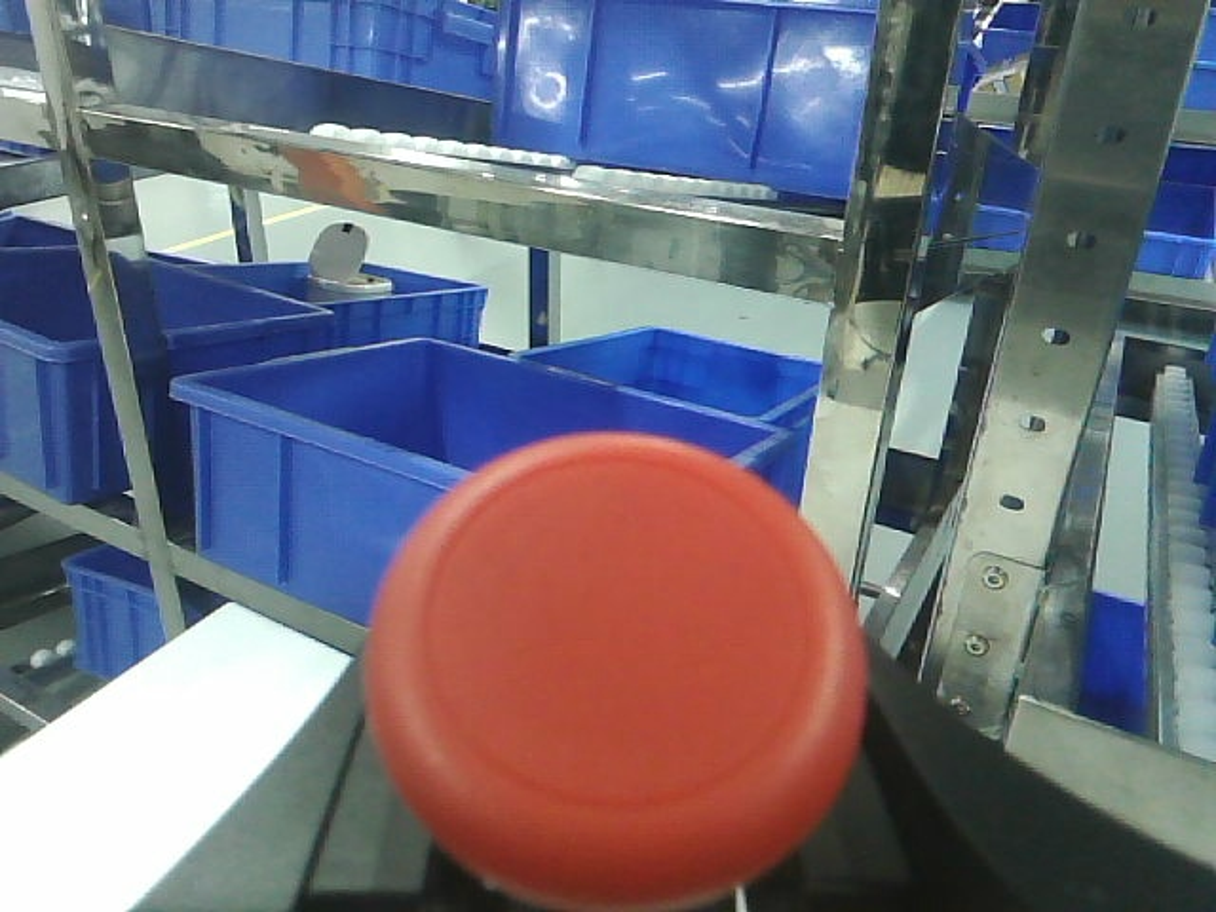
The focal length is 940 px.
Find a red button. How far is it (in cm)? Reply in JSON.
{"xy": [612, 667], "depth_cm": 7.5}
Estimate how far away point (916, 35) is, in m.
0.434
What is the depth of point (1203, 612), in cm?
57.2
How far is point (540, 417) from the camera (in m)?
1.050
